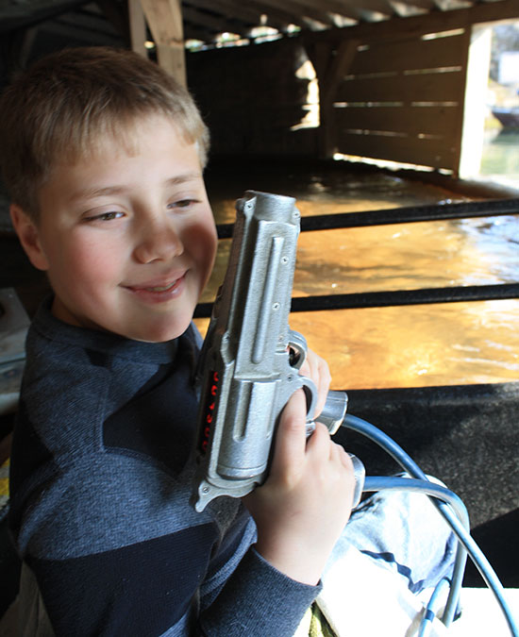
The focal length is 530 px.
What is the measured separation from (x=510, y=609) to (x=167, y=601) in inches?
22.2

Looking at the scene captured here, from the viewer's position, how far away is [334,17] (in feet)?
24.9

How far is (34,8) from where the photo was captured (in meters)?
5.29

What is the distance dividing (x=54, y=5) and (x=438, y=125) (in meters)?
4.88

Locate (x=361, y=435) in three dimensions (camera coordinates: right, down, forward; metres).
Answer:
(0.24, 0.28, 1.26)

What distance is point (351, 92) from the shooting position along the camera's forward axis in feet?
29.1

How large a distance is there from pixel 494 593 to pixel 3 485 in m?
1.16

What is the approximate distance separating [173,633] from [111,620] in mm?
106

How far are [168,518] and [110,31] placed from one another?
1006 cm

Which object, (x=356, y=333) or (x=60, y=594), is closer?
(x=60, y=594)

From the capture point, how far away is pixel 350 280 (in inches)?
141

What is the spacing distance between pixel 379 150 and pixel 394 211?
760cm

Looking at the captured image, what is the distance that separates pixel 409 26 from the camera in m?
6.67

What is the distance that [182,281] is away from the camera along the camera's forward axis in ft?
2.72

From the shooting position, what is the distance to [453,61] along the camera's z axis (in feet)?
22.2

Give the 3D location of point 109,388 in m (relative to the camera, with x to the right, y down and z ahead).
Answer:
(-0.21, 0.10, 0.73)

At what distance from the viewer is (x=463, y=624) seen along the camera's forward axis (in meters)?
1.00

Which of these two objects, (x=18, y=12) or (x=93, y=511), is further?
(x=18, y=12)

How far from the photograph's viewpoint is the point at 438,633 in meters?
0.83

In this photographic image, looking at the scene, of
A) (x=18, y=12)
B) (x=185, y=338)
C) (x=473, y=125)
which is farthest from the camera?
(x=473, y=125)

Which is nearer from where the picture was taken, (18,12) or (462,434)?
(462,434)

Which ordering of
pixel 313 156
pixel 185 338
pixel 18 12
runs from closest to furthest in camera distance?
pixel 185 338, pixel 18 12, pixel 313 156

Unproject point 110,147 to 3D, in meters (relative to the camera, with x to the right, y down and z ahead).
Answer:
(-0.21, -0.24, 0.74)
